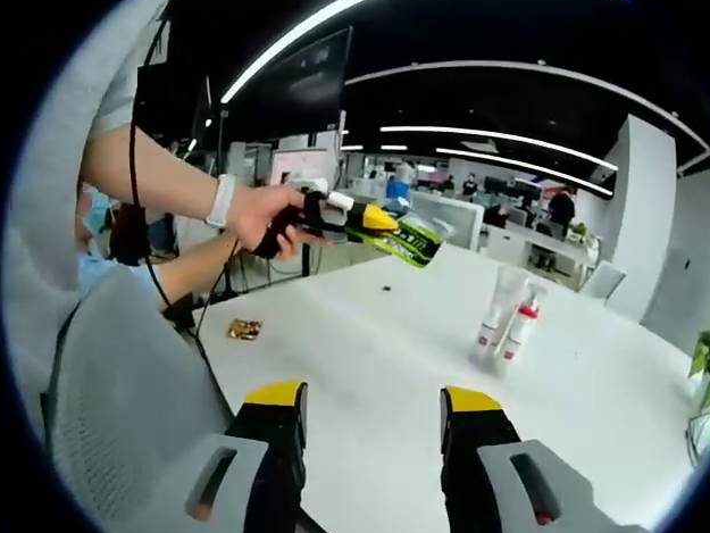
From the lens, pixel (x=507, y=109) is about one hundred four inches away.
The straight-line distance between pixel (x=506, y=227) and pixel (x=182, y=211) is one hundred eight inches.
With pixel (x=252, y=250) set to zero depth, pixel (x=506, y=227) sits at seventy-six inches.
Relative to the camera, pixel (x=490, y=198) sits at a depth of one hundred sixty-two inches.
